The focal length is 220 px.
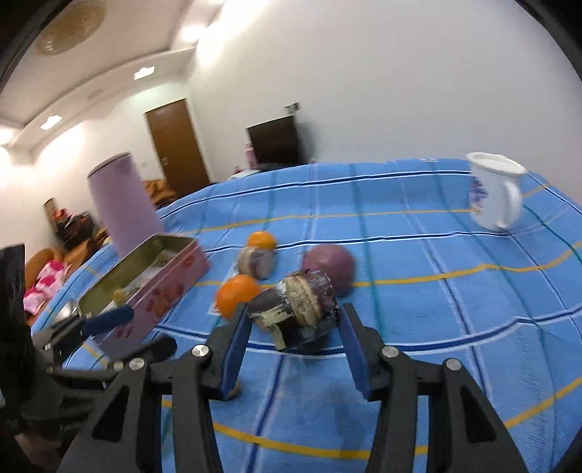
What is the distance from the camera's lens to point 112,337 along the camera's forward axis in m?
0.17

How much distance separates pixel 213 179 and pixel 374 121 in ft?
11.96

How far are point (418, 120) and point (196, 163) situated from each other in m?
4.09

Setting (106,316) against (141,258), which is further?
(141,258)

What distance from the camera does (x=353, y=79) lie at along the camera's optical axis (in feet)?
3.60

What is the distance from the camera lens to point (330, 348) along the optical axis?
6.27 inches

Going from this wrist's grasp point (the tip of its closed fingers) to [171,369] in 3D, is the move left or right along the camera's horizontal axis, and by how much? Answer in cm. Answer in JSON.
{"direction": "left", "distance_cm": 4.7}

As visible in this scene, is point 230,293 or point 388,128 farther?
point 388,128

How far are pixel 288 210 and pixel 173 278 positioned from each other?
8.89 inches

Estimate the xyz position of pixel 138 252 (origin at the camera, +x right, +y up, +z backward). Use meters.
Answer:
(-0.271, -0.003, -0.322)

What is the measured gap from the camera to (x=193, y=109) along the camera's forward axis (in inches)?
131.62

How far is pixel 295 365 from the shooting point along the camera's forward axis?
6.06 inches

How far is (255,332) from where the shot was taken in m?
0.19

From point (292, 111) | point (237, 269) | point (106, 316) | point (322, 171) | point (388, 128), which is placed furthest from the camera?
point (292, 111)

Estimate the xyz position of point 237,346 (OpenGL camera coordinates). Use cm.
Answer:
(-2.4, -4.0, -8.6)

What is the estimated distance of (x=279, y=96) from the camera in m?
1.67

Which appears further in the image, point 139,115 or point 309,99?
point 139,115

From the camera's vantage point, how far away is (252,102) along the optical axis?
6.531 ft

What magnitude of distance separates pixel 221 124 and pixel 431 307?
342.4 cm

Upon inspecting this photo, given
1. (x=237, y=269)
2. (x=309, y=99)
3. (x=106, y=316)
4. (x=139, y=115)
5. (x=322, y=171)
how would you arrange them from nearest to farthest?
1. (x=106, y=316)
2. (x=237, y=269)
3. (x=322, y=171)
4. (x=309, y=99)
5. (x=139, y=115)

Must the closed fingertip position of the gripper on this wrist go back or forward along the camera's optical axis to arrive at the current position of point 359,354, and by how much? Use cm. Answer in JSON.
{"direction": "back", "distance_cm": 5.4}

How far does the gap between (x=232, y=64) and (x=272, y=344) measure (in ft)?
9.47

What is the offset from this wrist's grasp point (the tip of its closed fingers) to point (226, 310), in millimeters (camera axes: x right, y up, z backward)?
(-62, -17, -62)

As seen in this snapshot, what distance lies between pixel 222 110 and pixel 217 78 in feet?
1.61

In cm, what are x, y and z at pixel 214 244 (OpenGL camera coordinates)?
(-13.2, 1.1, -35.7)

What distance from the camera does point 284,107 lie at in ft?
5.47

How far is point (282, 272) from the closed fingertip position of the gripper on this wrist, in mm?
129
